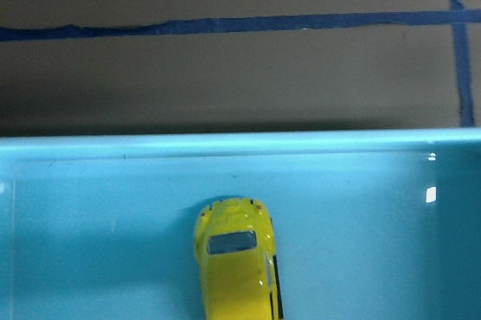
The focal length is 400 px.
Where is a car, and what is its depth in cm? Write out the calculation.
Pixel: (235, 252)
Edges: (198, 264), (275, 256)
Size in pixels = sqrt((275 - 198)**2 + (264 - 256)**2) = 77 px
Physical size ~ 4.3 cm
Depth = focal length * physical size / size in pixels = 400 * 4.3 / 77 = 22.3 cm
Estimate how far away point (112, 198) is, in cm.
25.2
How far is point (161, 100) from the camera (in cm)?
26.0
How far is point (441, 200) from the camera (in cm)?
25.9
